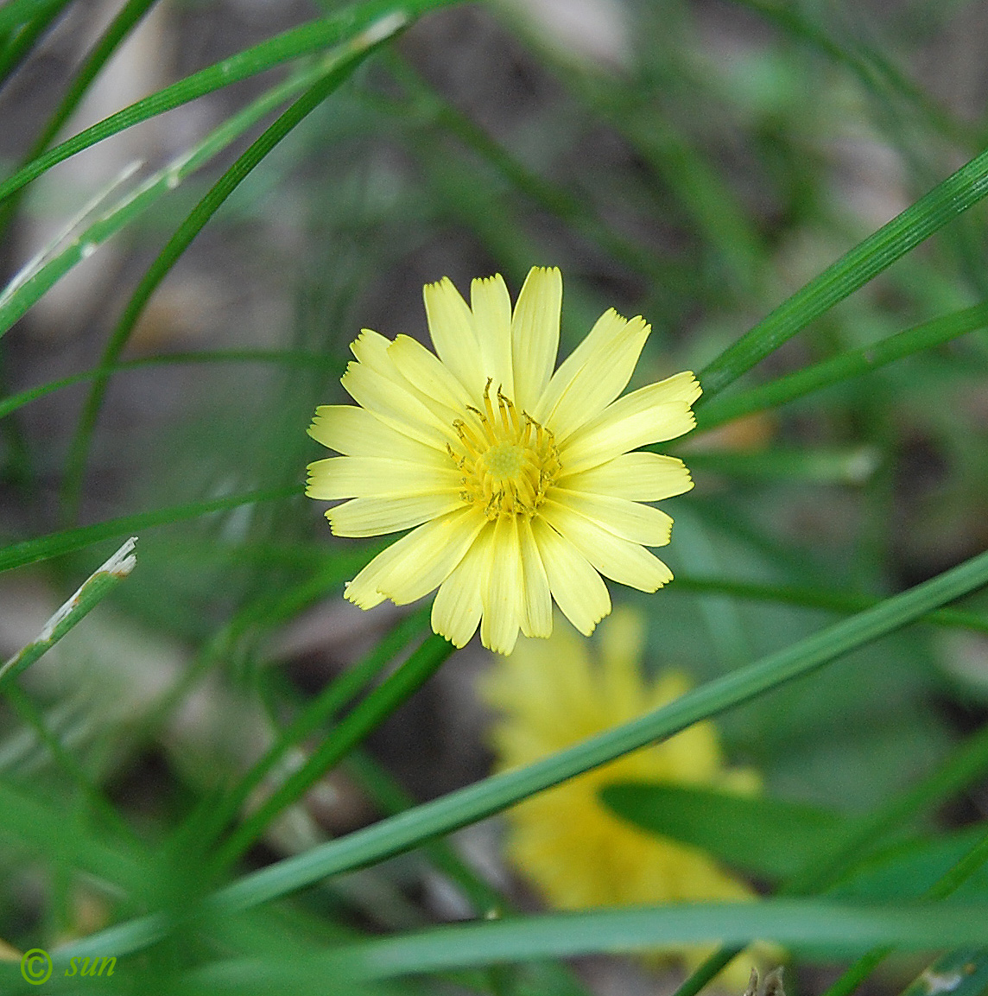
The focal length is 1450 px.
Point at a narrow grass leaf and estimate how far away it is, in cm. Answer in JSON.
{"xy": [730, 824], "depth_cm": 9.8}
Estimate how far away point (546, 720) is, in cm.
12.8
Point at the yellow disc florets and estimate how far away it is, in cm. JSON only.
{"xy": [504, 458], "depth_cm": 8.4}
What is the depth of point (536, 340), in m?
0.08
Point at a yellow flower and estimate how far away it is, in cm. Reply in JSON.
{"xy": [503, 464], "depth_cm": 8.4}
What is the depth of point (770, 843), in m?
0.10
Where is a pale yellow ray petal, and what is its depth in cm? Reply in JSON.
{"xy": [377, 478], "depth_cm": 8.4}
